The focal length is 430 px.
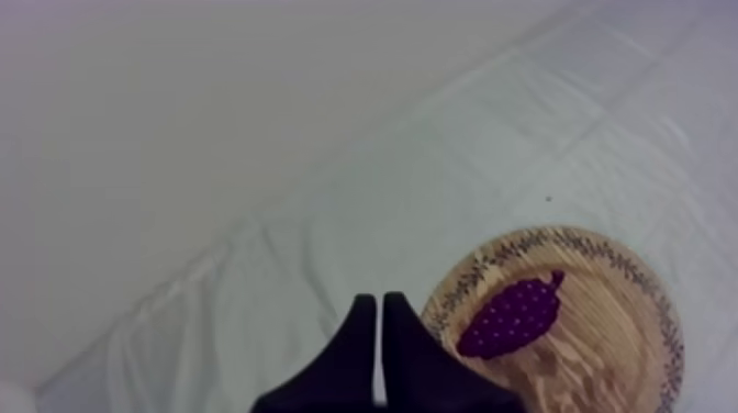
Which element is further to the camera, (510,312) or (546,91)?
(546,91)

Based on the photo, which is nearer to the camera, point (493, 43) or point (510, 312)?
point (510, 312)

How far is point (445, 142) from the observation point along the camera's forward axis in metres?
0.61

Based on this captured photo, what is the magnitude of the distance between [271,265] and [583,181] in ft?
1.46

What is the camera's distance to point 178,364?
21.39 inches

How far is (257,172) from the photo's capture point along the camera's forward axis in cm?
54.1

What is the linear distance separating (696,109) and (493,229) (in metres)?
0.41

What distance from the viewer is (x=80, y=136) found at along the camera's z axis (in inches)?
14.93

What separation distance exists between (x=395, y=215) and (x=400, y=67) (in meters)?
0.21

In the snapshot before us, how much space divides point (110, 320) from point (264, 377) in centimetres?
24.0

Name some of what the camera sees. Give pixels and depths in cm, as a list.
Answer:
- grapes (512,320): 45.9 cm
- board (615,356): 40.2 cm

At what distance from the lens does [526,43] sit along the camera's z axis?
660 millimetres

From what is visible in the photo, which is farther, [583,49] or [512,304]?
[583,49]

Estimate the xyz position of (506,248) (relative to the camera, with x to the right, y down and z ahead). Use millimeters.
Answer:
(169, 47, 502)

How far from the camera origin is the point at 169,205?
19.21 inches

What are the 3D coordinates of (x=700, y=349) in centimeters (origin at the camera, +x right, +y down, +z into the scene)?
(38.8, 16.4, 36.5)

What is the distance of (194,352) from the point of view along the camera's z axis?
1.797 ft

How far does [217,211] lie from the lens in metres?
0.54
